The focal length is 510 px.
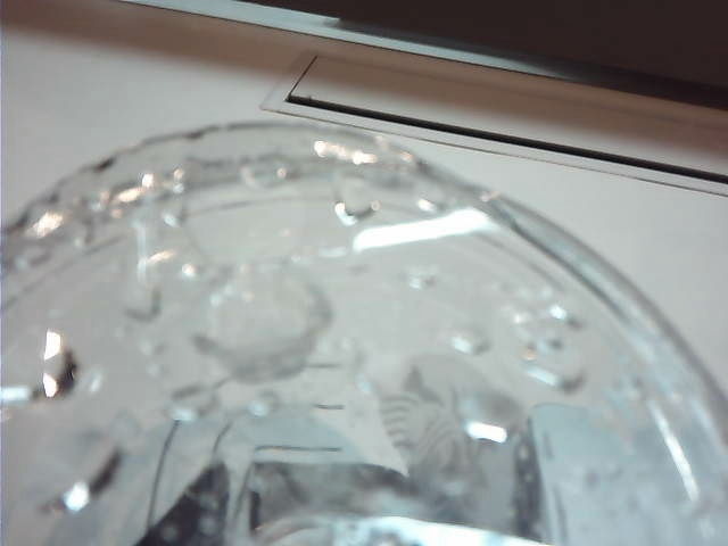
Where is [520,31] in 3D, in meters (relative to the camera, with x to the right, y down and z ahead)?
(0.124, -0.205, 0.438)

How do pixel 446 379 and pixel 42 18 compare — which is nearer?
pixel 446 379

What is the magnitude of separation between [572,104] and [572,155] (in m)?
0.095

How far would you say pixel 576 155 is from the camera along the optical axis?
0.372 metres

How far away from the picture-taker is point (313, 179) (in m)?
0.308

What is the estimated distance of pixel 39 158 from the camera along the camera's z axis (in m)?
0.294

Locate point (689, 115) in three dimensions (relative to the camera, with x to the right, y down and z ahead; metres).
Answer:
(0.275, -0.138, 0.451)

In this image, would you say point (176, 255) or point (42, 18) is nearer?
point (176, 255)

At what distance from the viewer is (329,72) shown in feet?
1.421

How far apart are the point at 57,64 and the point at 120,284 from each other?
26.3cm

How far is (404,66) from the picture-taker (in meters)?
0.462

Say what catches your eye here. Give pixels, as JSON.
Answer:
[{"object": "snap-on lid", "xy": [284, 296]}]

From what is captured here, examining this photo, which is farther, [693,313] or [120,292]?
[693,313]

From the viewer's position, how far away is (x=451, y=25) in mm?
445

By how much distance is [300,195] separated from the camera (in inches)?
11.64

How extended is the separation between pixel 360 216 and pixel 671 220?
194 mm

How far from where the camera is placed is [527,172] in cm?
34.5

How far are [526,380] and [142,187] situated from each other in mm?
219
